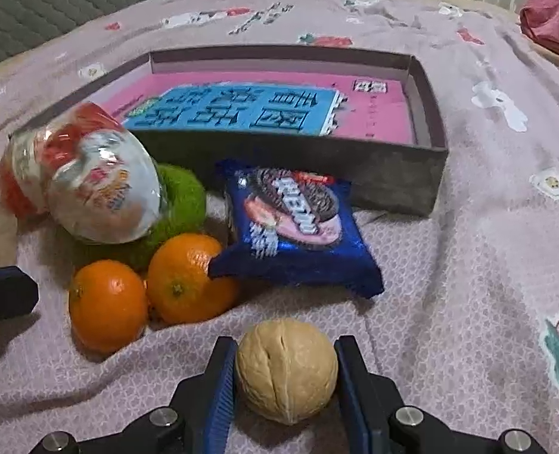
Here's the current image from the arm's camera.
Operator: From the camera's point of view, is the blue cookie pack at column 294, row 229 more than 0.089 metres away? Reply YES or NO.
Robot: YES
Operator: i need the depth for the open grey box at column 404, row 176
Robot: About 17.2 centimetres from the camera.
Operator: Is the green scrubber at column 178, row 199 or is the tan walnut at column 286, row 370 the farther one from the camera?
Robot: My answer is the green scrubber.
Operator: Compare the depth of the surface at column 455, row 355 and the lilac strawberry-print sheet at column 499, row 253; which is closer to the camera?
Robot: That would be the surface at column 455, row 355.
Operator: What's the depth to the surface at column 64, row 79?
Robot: That's 38.6 centimetres.
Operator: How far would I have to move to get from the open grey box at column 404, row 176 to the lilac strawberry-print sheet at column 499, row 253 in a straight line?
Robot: I get 6.1 centimetres.
